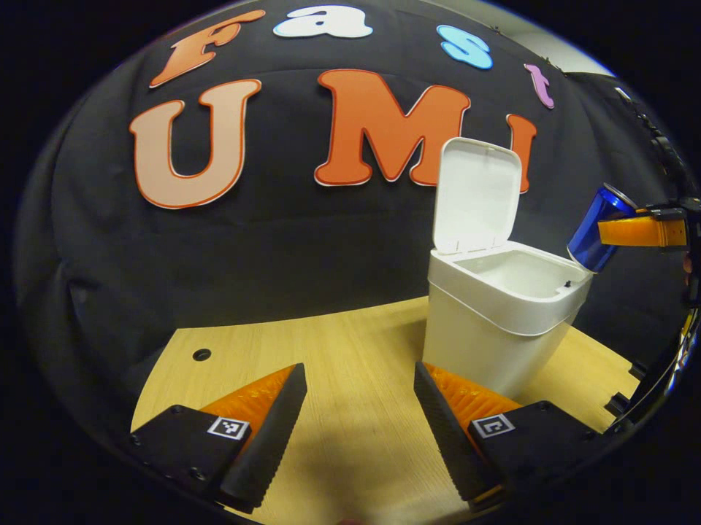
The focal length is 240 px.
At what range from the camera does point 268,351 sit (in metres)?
0.444

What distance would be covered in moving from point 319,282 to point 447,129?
50.1cm

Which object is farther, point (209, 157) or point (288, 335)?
point (288, 335)

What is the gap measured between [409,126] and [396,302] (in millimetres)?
501

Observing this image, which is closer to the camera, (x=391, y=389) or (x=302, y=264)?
(x=391, y=389)

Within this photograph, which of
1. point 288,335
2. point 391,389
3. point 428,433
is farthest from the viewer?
point 288,335

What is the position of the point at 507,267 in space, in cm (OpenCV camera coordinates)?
(28.1, 0.8, 35.4)

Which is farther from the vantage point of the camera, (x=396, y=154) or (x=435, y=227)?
(x=396, y=154)

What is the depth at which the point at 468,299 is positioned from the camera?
0.727ft

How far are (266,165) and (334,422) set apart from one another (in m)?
0.505

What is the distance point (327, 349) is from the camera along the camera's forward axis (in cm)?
45.5

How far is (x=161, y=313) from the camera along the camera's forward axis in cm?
43.2

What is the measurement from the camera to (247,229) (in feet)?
1.385

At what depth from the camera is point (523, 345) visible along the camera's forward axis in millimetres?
167

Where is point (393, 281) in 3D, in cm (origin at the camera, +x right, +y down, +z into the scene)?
(10.9, 5.4, 58.9)

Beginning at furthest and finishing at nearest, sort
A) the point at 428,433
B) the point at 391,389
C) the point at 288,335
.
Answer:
1. the point at 288,335
2. the point at 391,389
3. the point at 428,433

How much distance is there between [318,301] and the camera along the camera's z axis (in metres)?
0.556

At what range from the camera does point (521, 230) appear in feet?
2.049

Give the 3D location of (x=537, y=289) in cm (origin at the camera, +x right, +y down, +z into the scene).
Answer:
(31.5, 4.9, 30.1)

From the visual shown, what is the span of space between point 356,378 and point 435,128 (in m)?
0.601

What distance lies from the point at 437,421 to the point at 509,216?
1.274 ft

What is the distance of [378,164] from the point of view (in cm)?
42.8

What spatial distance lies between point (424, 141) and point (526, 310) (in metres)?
0.433
